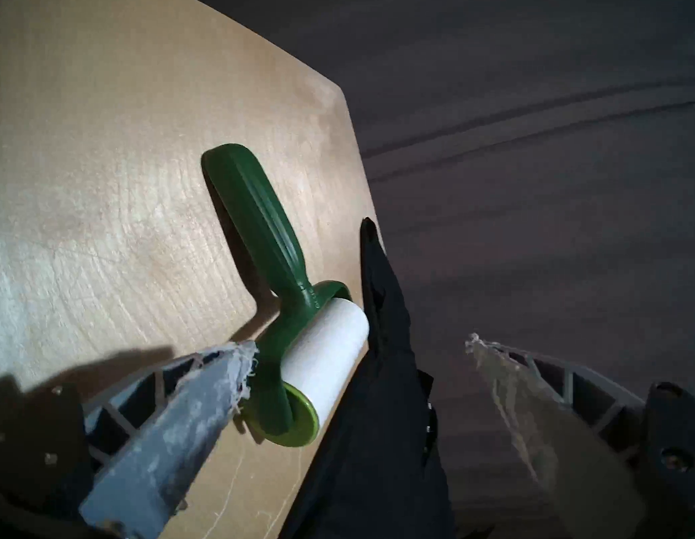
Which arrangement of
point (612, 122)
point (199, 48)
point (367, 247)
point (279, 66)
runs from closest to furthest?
point (199, 48)
point (279, 66)
point (367, 247)
point (612, 122)

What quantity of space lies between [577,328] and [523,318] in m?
0.189

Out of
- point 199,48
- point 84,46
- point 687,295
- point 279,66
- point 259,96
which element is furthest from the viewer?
point 687,295

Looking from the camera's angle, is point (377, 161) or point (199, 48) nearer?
point (199, 48)

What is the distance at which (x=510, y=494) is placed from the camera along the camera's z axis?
1.241 m

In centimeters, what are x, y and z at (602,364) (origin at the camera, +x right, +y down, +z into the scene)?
(89.6, 34.4, 101.1)

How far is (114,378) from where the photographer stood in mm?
116

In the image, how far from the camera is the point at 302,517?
0.637 ft

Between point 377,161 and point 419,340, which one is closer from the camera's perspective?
point 377,161

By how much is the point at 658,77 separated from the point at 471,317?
962 mm

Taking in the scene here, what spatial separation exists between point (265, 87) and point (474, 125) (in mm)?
826

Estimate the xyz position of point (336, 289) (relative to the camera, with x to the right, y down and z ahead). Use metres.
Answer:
(-0.008, 0.014, 0.231)

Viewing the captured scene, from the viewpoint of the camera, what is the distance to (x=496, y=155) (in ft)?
3.012

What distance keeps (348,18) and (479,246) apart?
0.827m

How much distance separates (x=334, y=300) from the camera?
231mm

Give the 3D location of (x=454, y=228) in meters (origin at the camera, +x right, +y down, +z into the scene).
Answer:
(0.350, -0.135, 1.041)

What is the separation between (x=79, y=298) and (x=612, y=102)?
117.9cm

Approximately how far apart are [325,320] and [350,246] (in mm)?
167

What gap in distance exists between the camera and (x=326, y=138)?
362mm

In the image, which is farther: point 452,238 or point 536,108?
point 452,238

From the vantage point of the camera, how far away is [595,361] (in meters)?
1.019

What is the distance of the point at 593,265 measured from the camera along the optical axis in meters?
0.948

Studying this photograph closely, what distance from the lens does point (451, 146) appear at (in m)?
0.938
